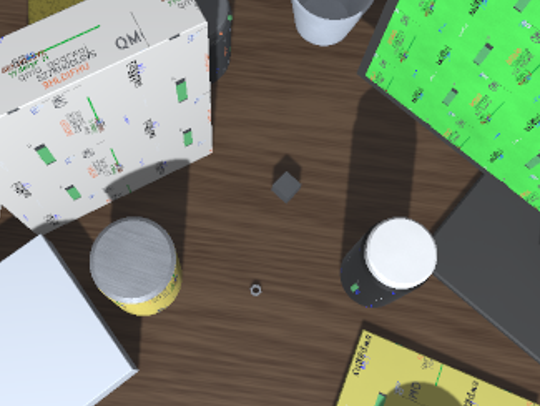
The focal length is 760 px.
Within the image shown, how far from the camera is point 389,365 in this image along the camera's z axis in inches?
28.95

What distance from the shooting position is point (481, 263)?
2.507 feet

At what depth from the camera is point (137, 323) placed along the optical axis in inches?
29.10

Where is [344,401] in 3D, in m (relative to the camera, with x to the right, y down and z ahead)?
(0.067, 0.180, 0.725)

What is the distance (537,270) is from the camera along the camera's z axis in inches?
30.16

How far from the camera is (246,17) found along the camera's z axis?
0.823 m

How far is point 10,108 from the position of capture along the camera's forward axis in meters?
0.476

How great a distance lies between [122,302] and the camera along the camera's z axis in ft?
2.092

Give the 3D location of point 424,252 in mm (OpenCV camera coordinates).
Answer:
(123, 38, 630)

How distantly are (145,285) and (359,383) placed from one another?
9.00 inches

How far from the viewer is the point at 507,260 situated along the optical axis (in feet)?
2.515

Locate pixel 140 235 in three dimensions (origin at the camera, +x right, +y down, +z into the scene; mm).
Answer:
(-111, 28, 648)

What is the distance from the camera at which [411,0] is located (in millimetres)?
563
